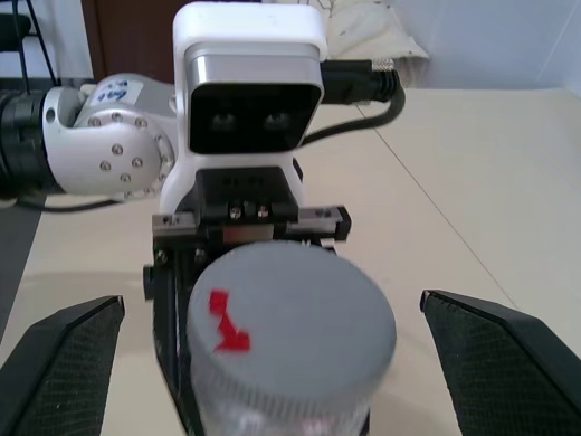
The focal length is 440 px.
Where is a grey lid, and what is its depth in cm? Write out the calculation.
Location: (316, 318)
Edges: (188, 330), (394, 330)
Apparent size = 394 - 188 = 206 px
Physical size ≈ 4.2 cm
Depth = focal length * physical size / apparent size = 440 * 4.2 / 206 = 9.0 cm
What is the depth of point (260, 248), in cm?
10.3
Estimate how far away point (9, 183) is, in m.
0.226
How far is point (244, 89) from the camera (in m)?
0.125
